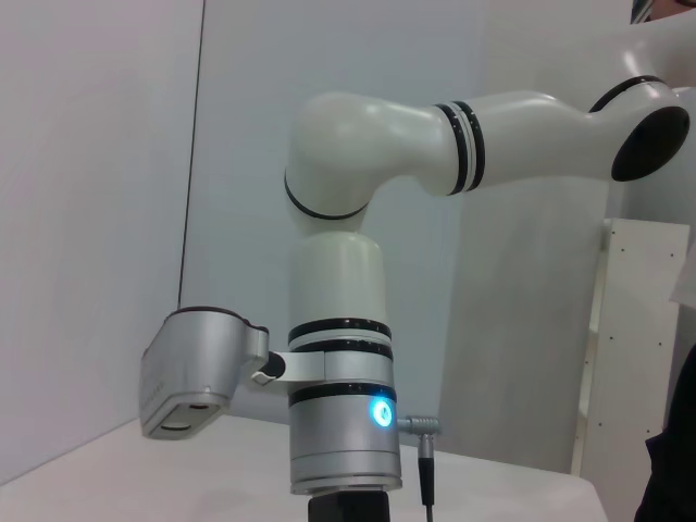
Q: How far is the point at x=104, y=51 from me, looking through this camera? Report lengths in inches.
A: 29.9
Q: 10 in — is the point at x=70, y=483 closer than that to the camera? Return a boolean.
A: false
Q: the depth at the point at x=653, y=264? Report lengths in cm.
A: 180.0
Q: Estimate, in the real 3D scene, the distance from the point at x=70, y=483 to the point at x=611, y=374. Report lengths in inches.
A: 60.8
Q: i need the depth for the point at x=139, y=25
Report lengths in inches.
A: 32.6
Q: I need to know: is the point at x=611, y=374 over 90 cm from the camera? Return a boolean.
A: true
